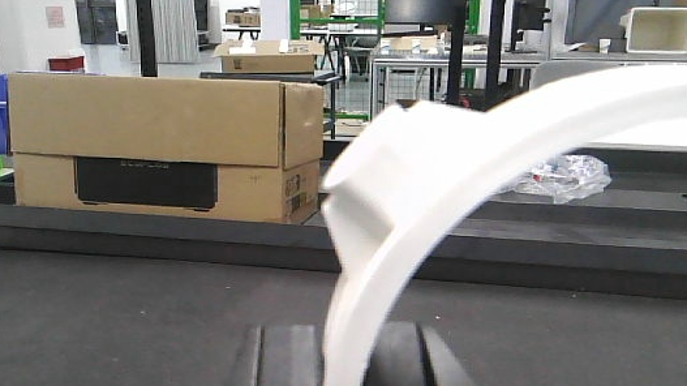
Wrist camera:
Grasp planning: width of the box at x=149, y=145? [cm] approximately 22.4 cm
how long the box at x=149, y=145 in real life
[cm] approximately 52.1 cm
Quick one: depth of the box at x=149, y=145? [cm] approximately 105.4 cm
